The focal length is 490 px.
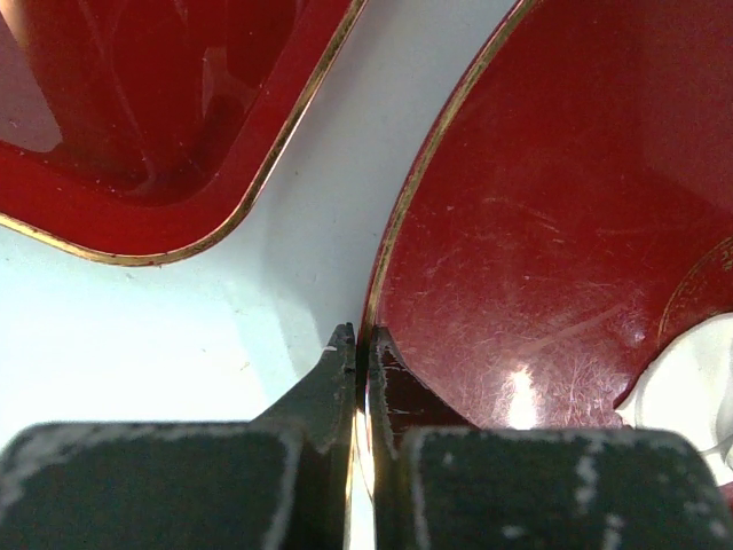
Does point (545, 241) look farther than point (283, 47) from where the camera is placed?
Yes

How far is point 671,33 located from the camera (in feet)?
0.419

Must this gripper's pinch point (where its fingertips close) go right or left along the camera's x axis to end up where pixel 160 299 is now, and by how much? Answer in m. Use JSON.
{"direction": "left", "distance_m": 0.058}

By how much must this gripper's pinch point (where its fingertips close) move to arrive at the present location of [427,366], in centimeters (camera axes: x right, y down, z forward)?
(2.0, 1.0, 0.6)

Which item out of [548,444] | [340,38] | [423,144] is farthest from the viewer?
[423,144]

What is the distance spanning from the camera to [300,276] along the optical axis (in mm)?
144

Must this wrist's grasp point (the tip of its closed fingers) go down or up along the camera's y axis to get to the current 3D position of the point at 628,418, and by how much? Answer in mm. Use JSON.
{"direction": "down", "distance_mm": 37}

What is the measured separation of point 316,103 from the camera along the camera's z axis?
12.5 cm

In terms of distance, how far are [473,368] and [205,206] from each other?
0.097 metres

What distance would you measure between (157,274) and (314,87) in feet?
0.221

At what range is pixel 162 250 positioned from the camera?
11.4 centimetres

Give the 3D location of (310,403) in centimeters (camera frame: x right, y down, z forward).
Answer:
(-1.0, 2.3, 8.7)

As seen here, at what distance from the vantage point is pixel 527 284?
0.503 ft

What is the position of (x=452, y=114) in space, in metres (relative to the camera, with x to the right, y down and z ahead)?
(0.022, -0.041, 0.124)

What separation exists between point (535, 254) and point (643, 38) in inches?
2.50

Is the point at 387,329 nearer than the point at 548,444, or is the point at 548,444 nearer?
the point at 548,444

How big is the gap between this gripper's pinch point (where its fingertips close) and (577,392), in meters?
0.087

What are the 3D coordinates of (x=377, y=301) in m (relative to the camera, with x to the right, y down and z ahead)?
(0.003, 0.008, 0.139)

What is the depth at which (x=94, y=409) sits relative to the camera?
0.493 ft

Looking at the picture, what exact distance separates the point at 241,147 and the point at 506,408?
124mm

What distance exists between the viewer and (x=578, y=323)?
165 millimetres

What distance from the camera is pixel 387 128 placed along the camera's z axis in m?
0.131

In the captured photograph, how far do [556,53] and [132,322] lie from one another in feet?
0.444

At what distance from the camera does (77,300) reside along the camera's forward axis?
13.5 centimetres

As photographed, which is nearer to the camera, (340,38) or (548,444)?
(548,444)

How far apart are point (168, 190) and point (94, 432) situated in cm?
10.2

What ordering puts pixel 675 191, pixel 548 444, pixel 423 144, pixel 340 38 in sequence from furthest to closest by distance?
pixel 675 191, pixel 423 144, pixel 340 38, pixel 548 444
